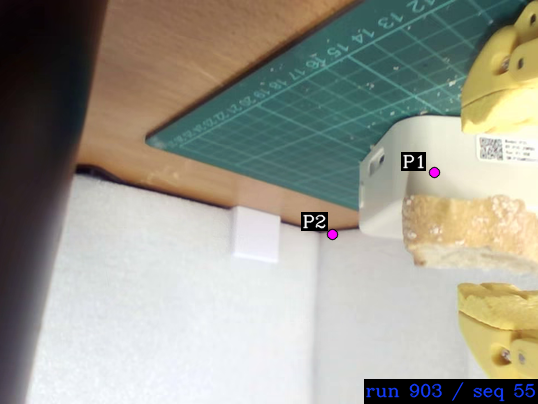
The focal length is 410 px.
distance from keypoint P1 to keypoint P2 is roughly 37.6 cm
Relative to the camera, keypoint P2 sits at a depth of 62.6 cm.
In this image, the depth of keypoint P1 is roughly 25.6 cm.
